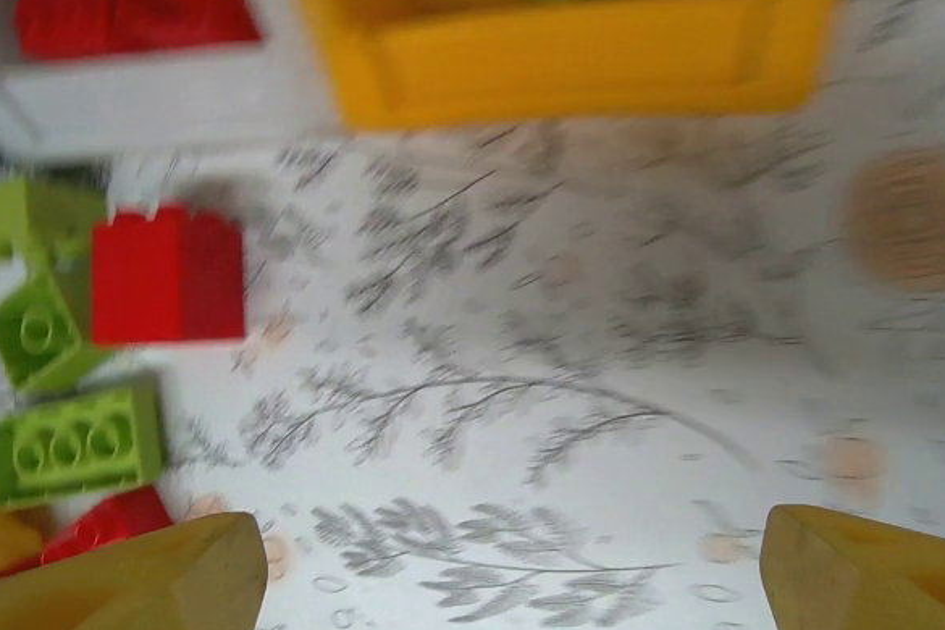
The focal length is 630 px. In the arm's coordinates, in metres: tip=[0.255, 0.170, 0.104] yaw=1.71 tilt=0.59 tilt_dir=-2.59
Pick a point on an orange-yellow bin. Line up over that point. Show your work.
Orange-yellow bin: pixel (430, 36)
Spot straight below the gripper: (593, 451)
Offset right in the image ≈ -0.030 m
Offset up in the image ≈ 0.105 m
Image right, in the arm's axes = (cos(yaw), sin(yaw)) = (cos(1.71), sin(1.71)) = (-0.139, 0.990)
Image up, in the arm's axes = (-sin(yaw), cos(yaw)) = (-0.990, -0.139)
Move = offset right · image right + offset up · image up = -0.030 · (-0.139, 0.990) + 0.105 · (-0.990, -0.139) = (-0.100, -0.044) m
New position = tip + move = (0.255, 0.170) + (-0.100, -0.044) = (0.155, 0.126) m
Distance to move = √((-0.100)² + (-0.044)²) = 0.109 m
Lined up to begin with (within 0.02 m)? 0.109 ≥ 0.02, so no
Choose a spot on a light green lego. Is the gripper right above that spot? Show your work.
Light green lego: pixel (97, 440)
Spot straight below the gripper: (593, 451)
Offset right in the image ≈ -0.167 m
Offset up in the image ≈ 0.002 m
Image right, in the arm's axes = (cos(yaw), sin(yaw)) = (cos(1.71), sin(1.71)) = (-0.139, 0.990)
Image up, in the arm's axes = (-sin(yaw), cos(yaw)) = (-0.990, -0.139)
Move = offset right · image right + offset up · image up = -0.167 · (-0.139, 0.990) + 0.002 · (-0.990, -0.139) = (0.021, -0.166) m
New position = tip + move = (0.255, 0.170) + (0.021, -0.166) = (0.276, 0.004) m
Distance to move = √(0.021² + (-0.166)²) = 0.167 m
Lined up (within 0.02 m)? 0.167 ≥ 0.02, so no
